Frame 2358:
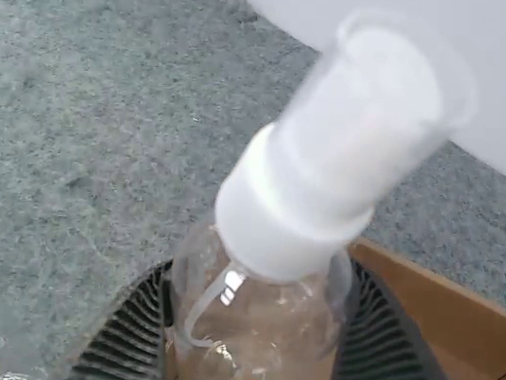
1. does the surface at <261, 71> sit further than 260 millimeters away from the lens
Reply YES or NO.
YES
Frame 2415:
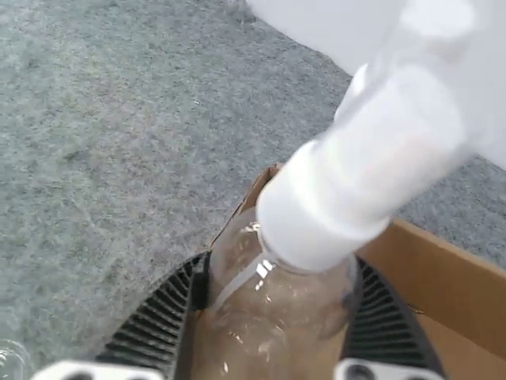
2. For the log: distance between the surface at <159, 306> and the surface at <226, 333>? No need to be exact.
It's about 24 millimeters.
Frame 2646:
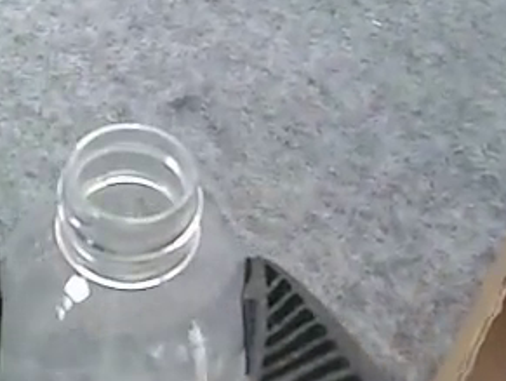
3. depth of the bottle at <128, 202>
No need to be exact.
133 millimeters, roughly.
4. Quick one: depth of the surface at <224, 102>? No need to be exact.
271 millimeters.
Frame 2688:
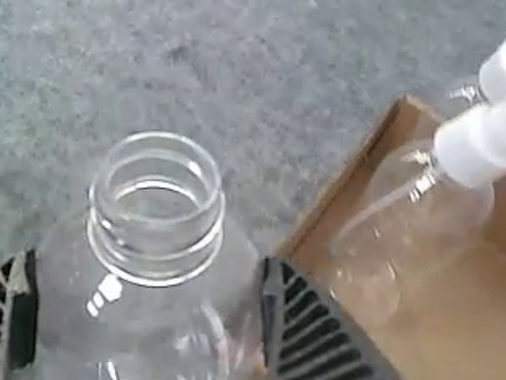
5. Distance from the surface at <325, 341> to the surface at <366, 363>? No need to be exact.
approx 7 millimeters
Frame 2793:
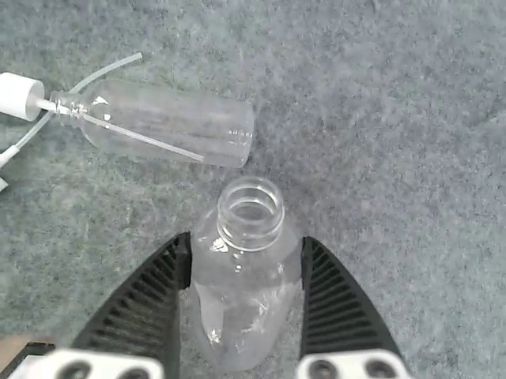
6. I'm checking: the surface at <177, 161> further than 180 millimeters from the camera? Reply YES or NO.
YES
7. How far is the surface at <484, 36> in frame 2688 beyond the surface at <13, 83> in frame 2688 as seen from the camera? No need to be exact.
Roughly 91 millimeters farther from the camera.
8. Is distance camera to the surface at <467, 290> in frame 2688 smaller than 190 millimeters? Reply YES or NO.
NO
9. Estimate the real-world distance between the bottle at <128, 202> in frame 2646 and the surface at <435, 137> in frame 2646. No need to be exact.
Approximately 168 millimeters.
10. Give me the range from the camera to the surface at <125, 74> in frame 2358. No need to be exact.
Roughly 411 millimeters.
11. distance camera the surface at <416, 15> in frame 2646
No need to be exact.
316 millimeters.
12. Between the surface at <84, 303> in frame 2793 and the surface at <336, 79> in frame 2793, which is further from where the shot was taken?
I think the surface at <336, 79> in frame 2793.
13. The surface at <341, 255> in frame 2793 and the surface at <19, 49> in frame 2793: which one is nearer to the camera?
The surface at <19, 49> in frame 2793, I think.
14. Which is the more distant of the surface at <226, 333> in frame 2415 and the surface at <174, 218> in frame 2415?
I think the surface at <174, 218> in frame 2415.
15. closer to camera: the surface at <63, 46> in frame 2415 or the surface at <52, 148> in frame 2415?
The surface at <52, 148> in frame 2415, by the look of it.
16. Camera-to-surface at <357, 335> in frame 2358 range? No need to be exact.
About 100 millimeters from the camera.
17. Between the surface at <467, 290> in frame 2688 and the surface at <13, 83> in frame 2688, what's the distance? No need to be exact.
That's roughly 240 millimeters.
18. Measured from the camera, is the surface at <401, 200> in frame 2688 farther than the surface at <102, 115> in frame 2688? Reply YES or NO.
NO
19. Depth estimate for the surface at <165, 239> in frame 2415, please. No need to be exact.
202 millimeters.
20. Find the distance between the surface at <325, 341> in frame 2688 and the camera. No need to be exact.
Depth: 109 millimeters.
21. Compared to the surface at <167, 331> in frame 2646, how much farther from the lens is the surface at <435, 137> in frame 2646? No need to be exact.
By about 135 millimeters.
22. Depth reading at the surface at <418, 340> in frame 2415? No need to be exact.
It's about 85 millimeters away.
